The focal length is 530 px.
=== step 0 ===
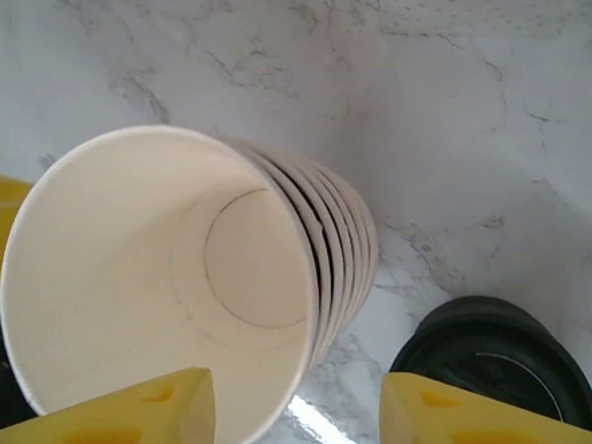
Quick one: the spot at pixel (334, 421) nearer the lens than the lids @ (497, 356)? nope
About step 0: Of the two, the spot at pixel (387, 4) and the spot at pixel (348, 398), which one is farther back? The spot at pixel (348, 398), it's more distant.
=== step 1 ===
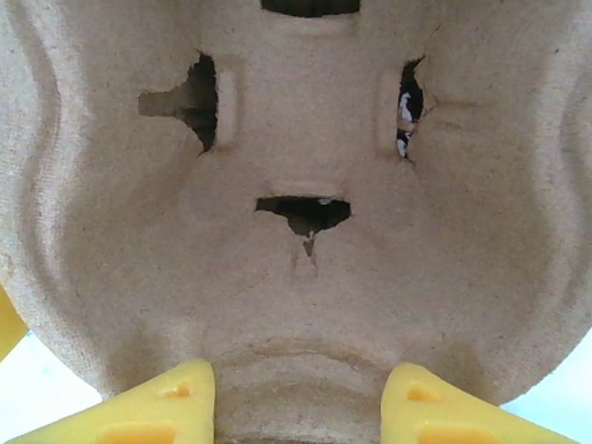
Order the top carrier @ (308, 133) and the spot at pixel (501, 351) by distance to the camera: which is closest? The spot at pixel (501, 351) is the nearer one.
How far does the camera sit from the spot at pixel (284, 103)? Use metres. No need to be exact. Maybe 0.13 m.
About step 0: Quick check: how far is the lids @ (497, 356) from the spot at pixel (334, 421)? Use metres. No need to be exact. About 0.17 m.
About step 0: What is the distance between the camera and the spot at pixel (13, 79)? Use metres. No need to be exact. About 0.43 m.
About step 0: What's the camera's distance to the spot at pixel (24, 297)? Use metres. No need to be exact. 0.15 m.
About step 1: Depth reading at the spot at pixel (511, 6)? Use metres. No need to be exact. About 0.09 m.
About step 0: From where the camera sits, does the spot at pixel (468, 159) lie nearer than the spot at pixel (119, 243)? nope
